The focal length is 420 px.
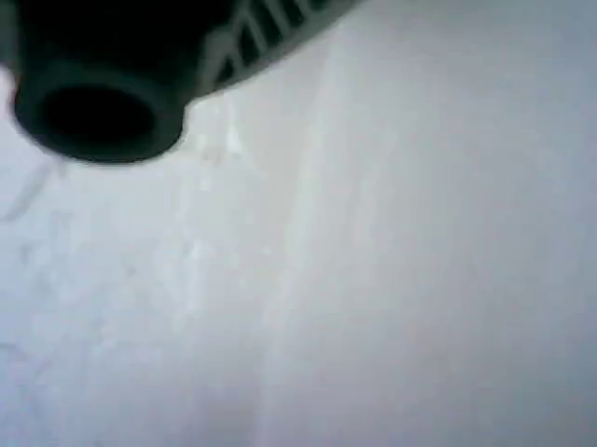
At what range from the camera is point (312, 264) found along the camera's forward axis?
237mm

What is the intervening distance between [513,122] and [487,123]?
0.013 metres

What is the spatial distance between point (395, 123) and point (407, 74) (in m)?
0.025

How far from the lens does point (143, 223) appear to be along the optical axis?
23.6 cm

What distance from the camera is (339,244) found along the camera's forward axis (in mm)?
235

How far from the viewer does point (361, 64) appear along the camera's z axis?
21.6cm

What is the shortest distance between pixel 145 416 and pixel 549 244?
0.838ft

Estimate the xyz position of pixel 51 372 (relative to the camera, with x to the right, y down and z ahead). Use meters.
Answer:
(-0.154, 0.090, 0.253)

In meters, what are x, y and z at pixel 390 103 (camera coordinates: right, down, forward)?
(0.042, -0.063, 0.219)

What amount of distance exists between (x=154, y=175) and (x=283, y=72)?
0.089 meters

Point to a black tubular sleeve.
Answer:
(92, 112)

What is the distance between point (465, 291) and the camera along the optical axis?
0.238 meters

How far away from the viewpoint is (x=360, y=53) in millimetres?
215

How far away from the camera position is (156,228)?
236mm

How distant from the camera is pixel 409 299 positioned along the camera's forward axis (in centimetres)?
24.0
